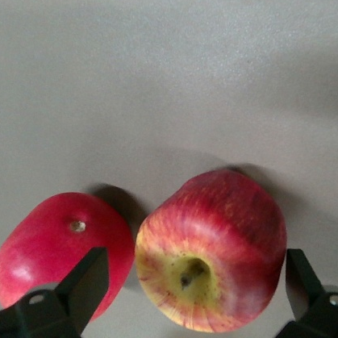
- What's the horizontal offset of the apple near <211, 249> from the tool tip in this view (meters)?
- Right: 0.009 m
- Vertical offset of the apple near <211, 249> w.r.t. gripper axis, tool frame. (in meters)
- Up: 0.025 m
